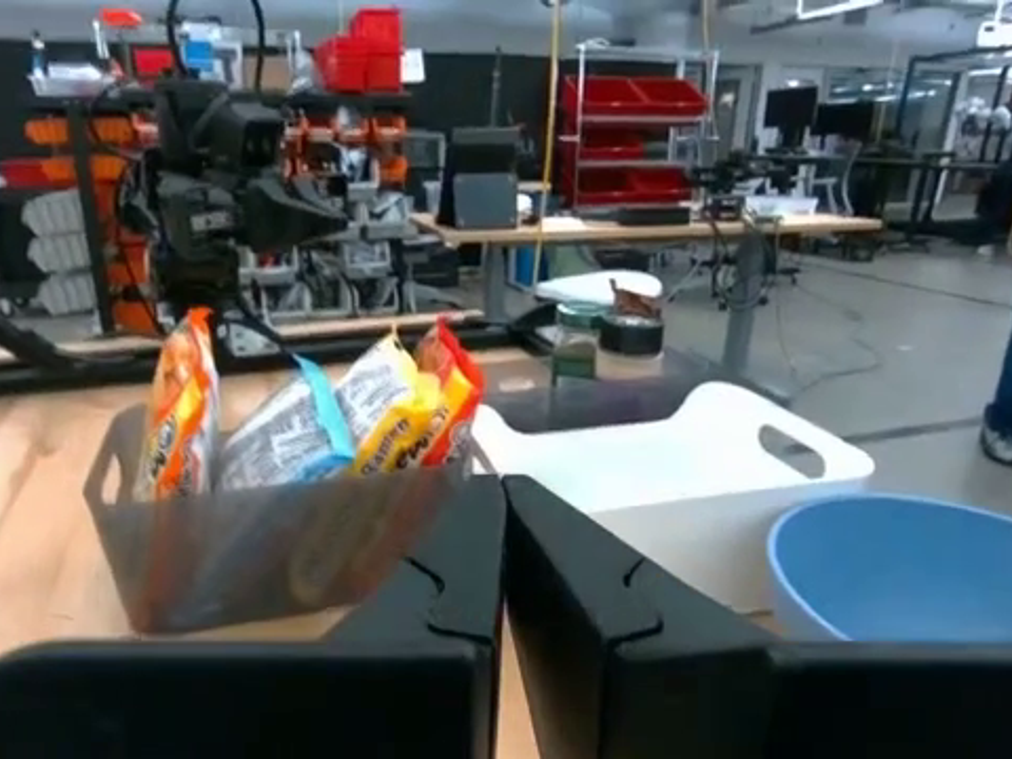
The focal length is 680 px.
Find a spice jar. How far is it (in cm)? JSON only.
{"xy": [627, 334], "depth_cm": 51.3}
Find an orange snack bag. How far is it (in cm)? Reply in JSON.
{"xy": [171, 462], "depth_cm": 34.0}
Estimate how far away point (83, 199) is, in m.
2.330
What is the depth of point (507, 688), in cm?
28.8
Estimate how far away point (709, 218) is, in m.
2.660
